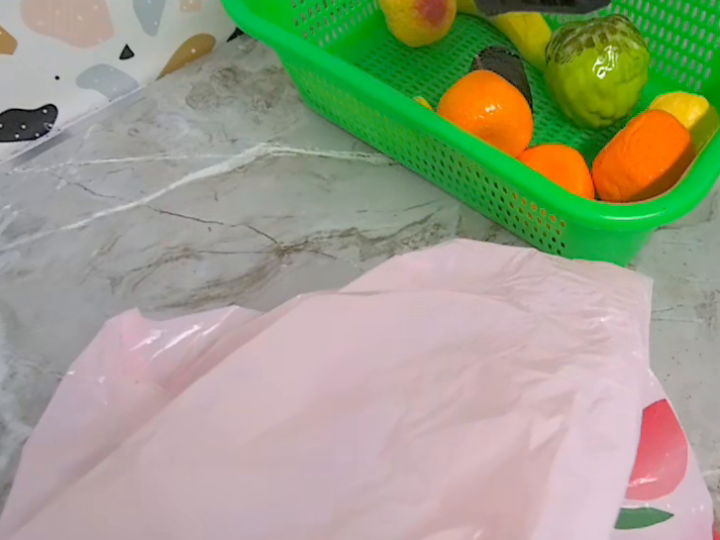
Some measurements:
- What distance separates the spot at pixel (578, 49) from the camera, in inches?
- approximately 18.3 inches
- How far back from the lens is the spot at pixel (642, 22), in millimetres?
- approximately 514 millimetres
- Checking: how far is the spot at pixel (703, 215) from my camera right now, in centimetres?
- approximately 45.2 centimetres
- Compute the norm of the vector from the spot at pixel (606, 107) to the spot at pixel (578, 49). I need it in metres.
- approximately 0.044 metres
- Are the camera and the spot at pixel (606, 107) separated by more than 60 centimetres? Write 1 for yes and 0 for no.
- 0
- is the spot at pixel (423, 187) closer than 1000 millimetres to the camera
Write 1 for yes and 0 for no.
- 1
